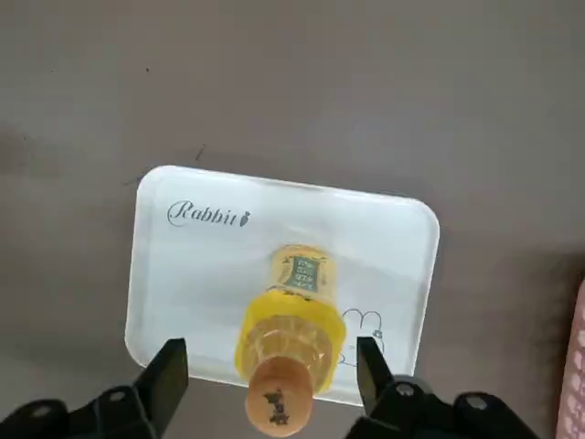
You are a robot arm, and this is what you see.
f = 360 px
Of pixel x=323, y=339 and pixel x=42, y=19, pixel x=323, y=339 is higher.
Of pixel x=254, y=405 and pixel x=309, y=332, pixel x=309, y=332 is lower.
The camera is 36.2 cm above the table.
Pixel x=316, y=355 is 18.9 cm above the table.
